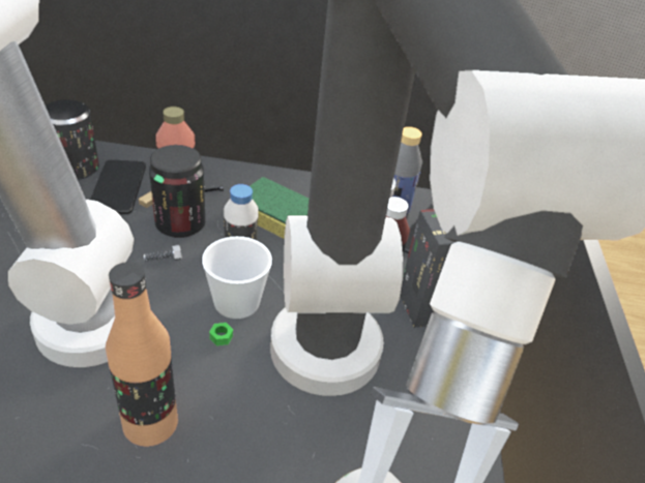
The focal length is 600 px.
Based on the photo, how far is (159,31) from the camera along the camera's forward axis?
129.2 centimetres

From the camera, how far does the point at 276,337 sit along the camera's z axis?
736 mm

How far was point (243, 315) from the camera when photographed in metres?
0.798

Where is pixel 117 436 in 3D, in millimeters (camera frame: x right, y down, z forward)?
(-224, 214, 651)

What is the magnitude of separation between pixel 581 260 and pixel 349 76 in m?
0.485

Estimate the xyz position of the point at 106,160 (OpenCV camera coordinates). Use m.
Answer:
(-0.373, -0.139, 1.042)

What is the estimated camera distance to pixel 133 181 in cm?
99.1

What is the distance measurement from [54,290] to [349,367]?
0.341 metres

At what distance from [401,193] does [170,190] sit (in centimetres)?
35.2

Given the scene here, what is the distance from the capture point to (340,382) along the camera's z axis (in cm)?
70.1

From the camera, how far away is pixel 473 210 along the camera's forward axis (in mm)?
364

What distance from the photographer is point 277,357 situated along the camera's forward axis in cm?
72.2

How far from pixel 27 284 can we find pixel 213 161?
0.485 meters

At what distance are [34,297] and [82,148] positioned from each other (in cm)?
37.7

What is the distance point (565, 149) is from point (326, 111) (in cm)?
23.8

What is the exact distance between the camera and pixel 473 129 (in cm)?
36.6

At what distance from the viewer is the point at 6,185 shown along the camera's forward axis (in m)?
0.578

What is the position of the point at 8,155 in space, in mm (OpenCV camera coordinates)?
(-290, -79, 558)
